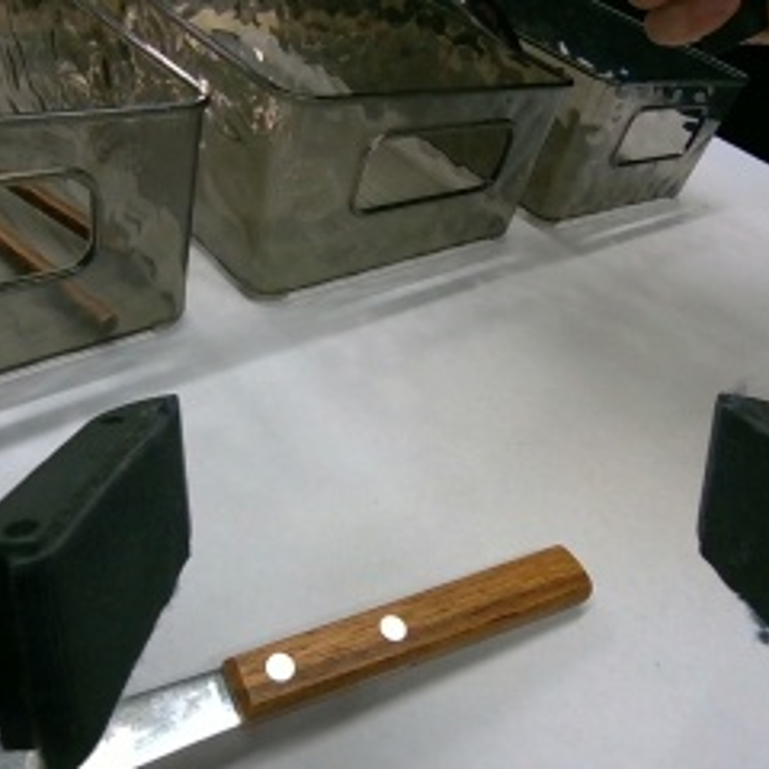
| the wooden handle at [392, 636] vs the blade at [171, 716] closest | the blade |
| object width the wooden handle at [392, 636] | 1.5 cm |
